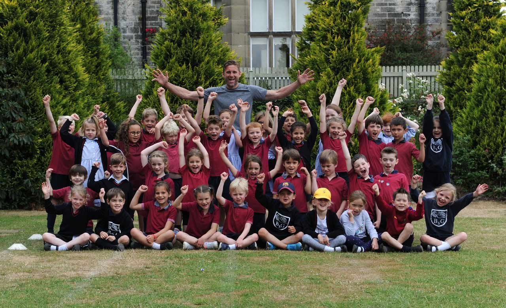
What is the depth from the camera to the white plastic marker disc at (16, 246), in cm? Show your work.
Edge pixels: (7, 248), (27, 248)
Physical size across the view: about 23.4 cm
Size in the image = 27 - 7 = 20 px
Focal length: about 650 px
Depth = focal length * physical size / size in the image = 650 * 23.4 / 20 = 760.5 cm
